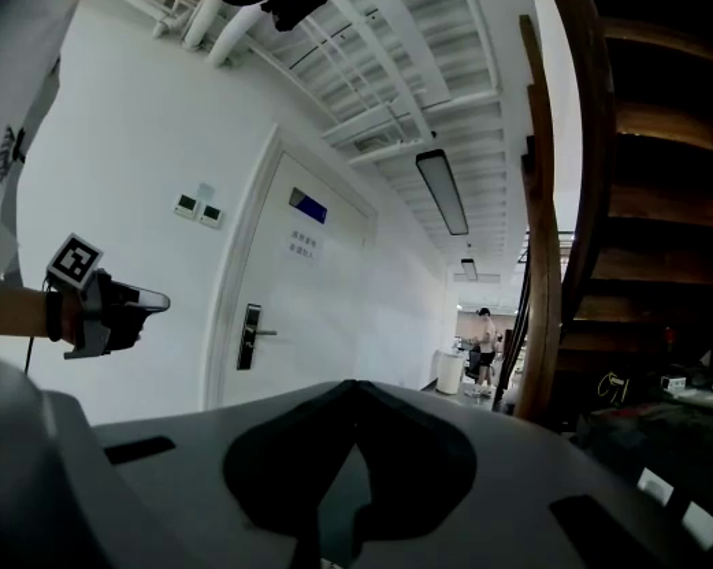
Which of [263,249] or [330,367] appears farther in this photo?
[330,367]

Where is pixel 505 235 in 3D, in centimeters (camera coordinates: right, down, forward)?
(198.1, -64.8, 233.9)

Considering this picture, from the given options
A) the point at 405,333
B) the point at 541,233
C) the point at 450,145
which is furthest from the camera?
the point at 405,333

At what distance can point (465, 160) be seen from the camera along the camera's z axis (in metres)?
1.48

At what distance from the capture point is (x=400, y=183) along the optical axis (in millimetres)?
1986

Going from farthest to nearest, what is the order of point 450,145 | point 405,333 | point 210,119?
point 405,333 → point 450,145 → point 210,119

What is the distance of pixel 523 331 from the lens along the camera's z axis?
4.882 ft

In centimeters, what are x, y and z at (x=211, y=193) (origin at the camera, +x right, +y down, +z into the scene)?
(-63.9, -40.0, 75.5)

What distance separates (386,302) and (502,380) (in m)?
1.94

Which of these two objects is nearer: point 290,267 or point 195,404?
point 195,404

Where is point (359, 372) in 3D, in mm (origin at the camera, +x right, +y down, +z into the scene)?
(23, 773, 1716)

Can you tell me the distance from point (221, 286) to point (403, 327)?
2.02 metres

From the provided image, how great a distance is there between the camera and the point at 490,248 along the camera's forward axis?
2.94m

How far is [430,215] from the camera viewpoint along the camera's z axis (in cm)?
245.8

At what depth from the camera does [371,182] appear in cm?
173.5

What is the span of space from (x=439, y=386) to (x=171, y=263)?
4.12 meters

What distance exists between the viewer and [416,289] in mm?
2690

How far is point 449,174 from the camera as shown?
1272mm

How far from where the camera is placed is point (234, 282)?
34.43 inches

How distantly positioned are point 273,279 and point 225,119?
853 mm

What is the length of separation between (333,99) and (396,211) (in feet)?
4.13

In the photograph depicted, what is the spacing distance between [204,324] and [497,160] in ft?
7.47

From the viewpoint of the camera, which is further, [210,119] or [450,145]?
[450,145]
